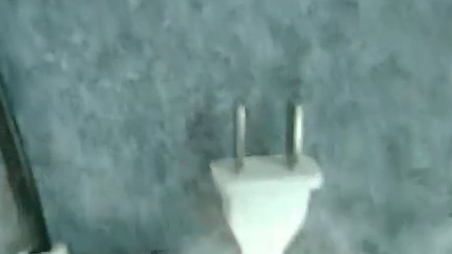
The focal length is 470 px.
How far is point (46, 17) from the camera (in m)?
0.10
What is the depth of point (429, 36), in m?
0.10
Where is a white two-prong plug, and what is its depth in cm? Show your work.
Position in the image: (264, 189)
Edge pixels: (224, 214), (310, 193)
Size in the image = sqrt((310 - 224)**2 + (214 - 193)**2) = 89 px
True size ~ 2.0 cm
Depth = focal length * true size / size in the image = 470 * 2.0 / 89 = 10.6 cm
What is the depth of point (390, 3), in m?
0.10
